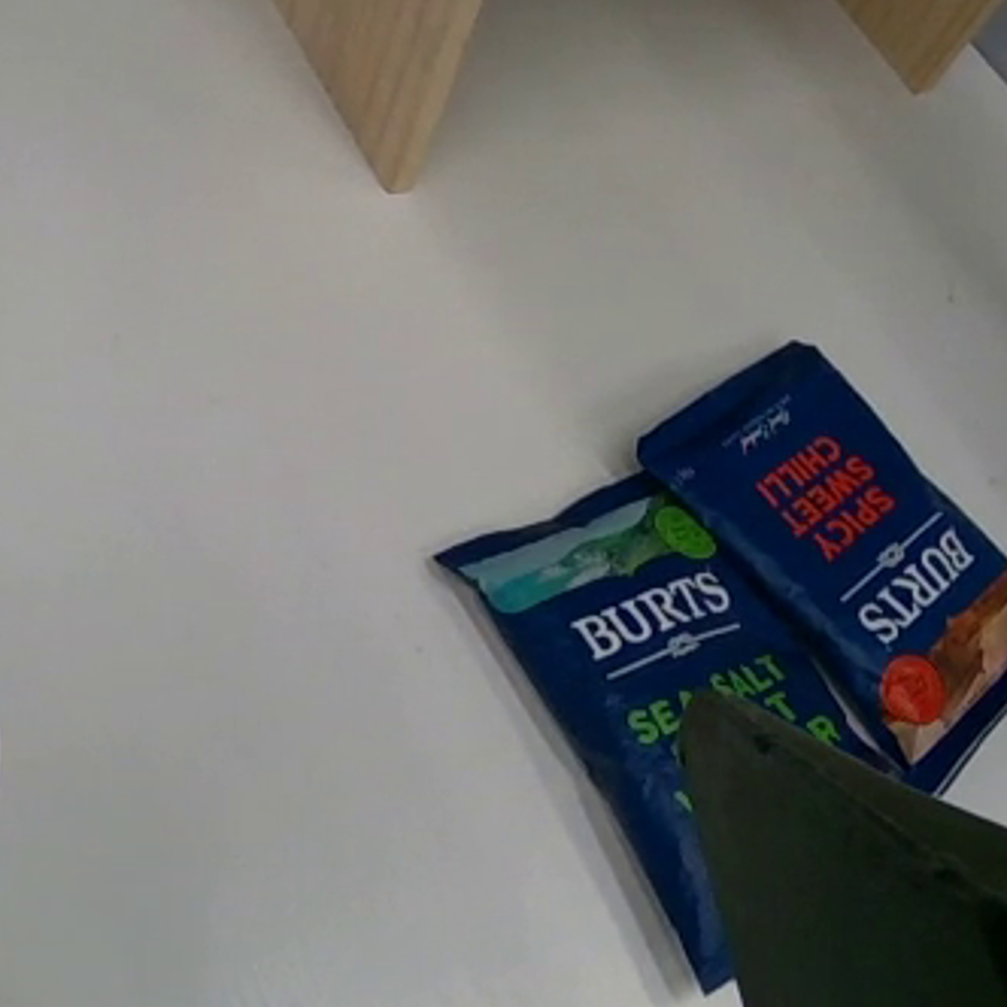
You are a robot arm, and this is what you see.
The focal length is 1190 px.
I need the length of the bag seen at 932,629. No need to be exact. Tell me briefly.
Estimated 19 cm.

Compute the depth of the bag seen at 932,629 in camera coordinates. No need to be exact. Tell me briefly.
Depth: 51 cm.

